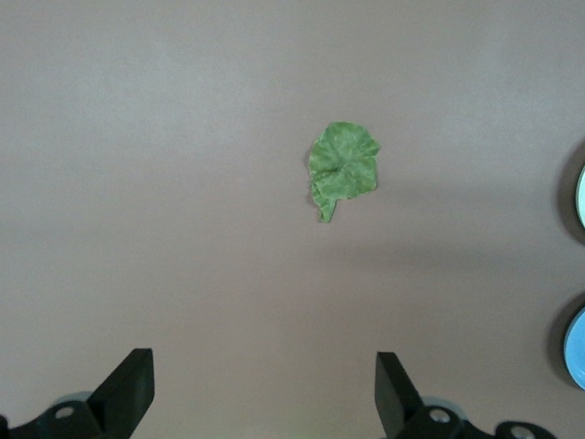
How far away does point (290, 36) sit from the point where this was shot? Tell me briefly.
Maybe 52.7 centimetres.
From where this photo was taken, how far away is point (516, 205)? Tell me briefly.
About 57.2 centimetres.
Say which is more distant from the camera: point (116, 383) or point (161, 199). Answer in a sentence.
I'd go with point (161, 199).
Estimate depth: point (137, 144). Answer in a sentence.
I'd say 55.7 centimetres.
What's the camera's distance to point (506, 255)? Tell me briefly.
Somewhere near 58.6 centimetres.
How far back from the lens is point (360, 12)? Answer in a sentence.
Its depth is about 52.1 centimetres.
